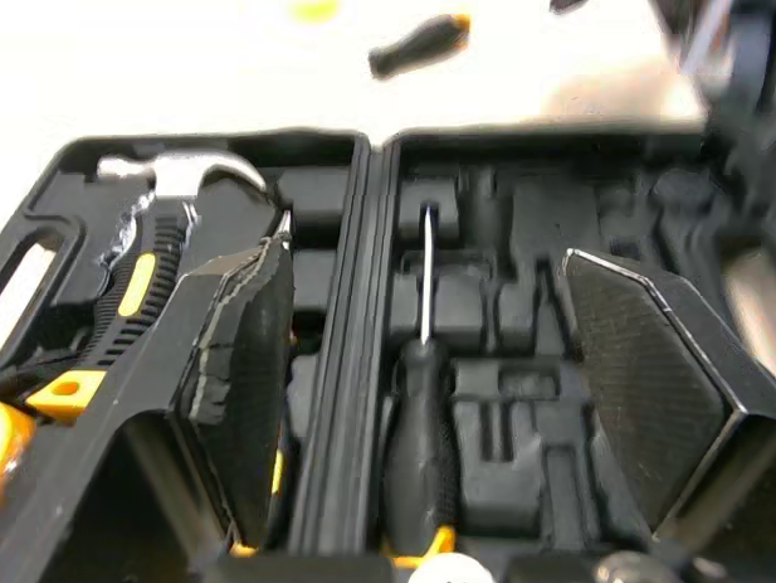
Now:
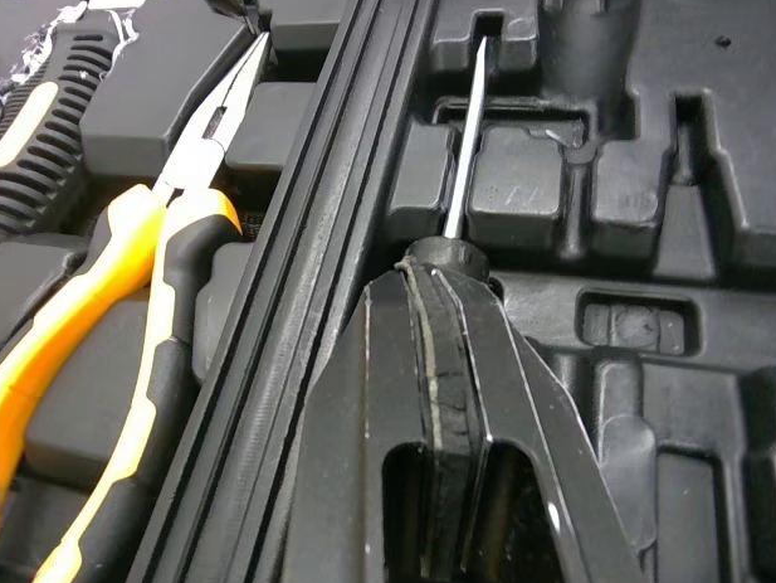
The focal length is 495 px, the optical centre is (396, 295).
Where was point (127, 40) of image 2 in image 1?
[194, 221]
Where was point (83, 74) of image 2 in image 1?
[170, 247]
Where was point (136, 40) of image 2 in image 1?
[200, 221]
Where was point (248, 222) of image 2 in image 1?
[296, 340]
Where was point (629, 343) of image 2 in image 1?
[526, 392]
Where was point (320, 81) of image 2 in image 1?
[338, 254]
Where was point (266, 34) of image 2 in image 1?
[290, 216]
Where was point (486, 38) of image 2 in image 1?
[430, 219]
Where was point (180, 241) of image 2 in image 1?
hidden
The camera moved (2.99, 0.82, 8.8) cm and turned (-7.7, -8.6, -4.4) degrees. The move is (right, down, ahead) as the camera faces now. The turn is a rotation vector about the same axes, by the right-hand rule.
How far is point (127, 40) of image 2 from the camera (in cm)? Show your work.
In image 1: (194, 221)
Lens distortion: small
With the camera's turn undone = (194, 221) rotated by (7.7, 8.6, 4.4) degrees = (280, 144)
Disparity in x = 280 − 127 = 153 px
Pixels from centre = 280 − 396 = -116 px
Depth = (focal length × move right − pixels from centre × move ahead) ÷ disparity = (495 × 2.99 − (-116) × 8.8) ÷ 153 = (1480.05 − (-1020.8)) ÷ 153 = 2500.85 ÷ 153 = 16.3 cm
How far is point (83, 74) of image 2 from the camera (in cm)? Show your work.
In image 1: (170, 247)
Lens distortion: small
With the camera's turn undone = (170, 247) rotated by (7.7, 8.6, 4.4) degrees = (257, 169)
Disparity in x = 257 − 83 = 174 px
Pixels from centre = 257 − 396 = -139 px
Depth = (focal length × move right − pixels from centre × move ahead) ÷ disparity = (495 × 2.99 − (-139) × 8.8) ÷ 174 = (1480.05 − (-1223.2)) ÷ 174 = 2703.25 ÷ 174 = 15.5 cm
